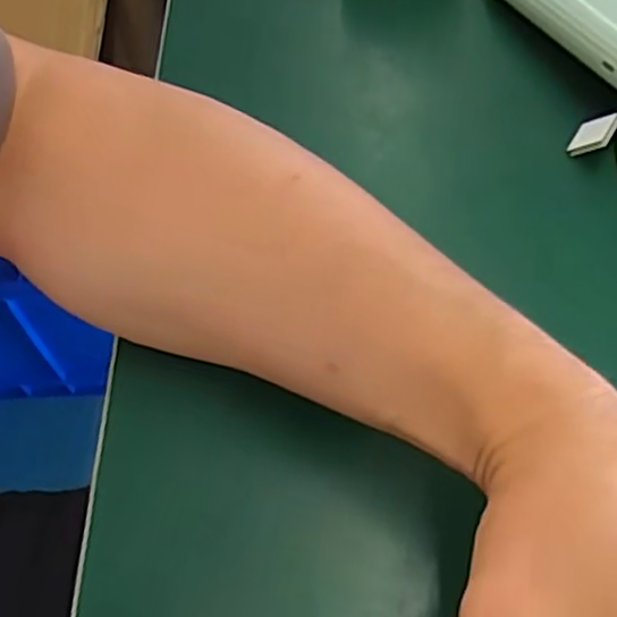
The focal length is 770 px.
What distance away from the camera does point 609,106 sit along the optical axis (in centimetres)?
36.4

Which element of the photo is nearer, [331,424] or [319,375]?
[319,375]

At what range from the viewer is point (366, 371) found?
241mm

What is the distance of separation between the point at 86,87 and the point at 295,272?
0.390 ft

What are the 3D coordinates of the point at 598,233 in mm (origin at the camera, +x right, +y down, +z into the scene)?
(142, -37, 369)

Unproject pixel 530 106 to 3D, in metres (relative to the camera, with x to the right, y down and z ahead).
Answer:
(0.112, -0.102, 0.381)

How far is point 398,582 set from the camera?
277 mm

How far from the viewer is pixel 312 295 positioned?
0.245 meters

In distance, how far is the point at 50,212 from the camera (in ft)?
0.926

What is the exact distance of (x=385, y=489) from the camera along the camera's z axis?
292 mm

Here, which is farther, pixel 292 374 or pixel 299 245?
pixel 292 374

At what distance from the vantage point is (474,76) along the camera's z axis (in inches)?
15.61

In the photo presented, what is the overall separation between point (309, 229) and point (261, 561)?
4.96 inches

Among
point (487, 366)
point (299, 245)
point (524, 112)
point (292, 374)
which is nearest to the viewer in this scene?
point (487, 366)

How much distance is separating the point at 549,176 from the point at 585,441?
20.5cm

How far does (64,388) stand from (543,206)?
90.7 centimetres

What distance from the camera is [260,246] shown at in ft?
0.820

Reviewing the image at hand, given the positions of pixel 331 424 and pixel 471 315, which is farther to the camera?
pixel 331 424

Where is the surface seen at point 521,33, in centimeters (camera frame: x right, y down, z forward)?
(11.5, -14.8, 40.7)

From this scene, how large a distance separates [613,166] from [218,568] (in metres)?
0.259

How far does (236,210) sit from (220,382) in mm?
88

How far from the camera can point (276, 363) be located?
271 mm

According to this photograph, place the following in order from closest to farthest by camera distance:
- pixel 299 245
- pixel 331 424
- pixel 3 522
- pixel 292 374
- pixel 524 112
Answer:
pixel 299 245
pixel 292 374
pixel 331 424
pixel 524 112
pixel 3 522
